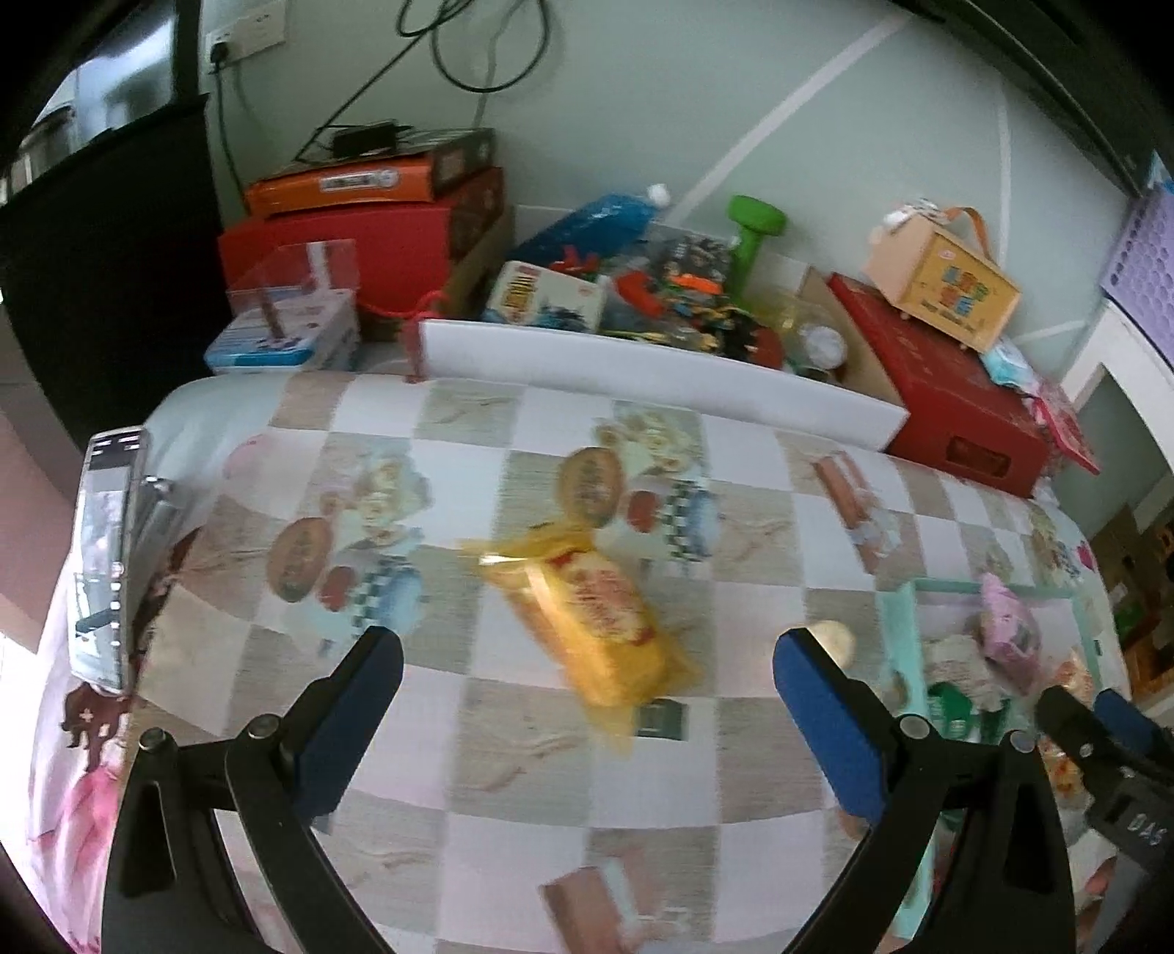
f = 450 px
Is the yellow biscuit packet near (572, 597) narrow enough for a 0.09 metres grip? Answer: Yes.
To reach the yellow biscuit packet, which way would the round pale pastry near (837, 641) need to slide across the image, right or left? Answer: Left.
